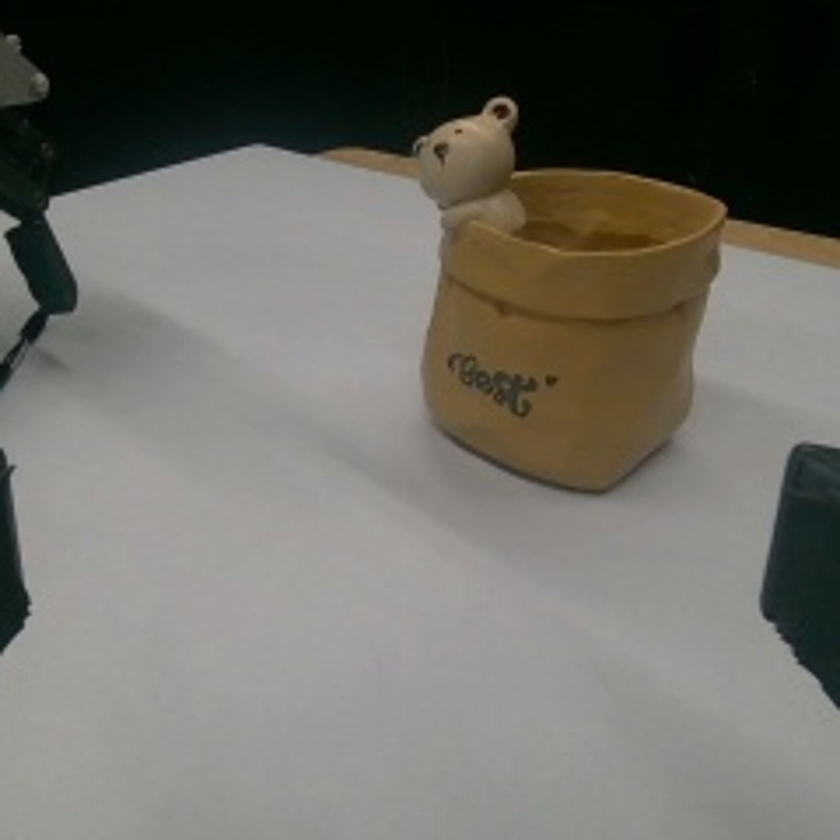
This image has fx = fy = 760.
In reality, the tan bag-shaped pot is 7.4 centimeters wide.
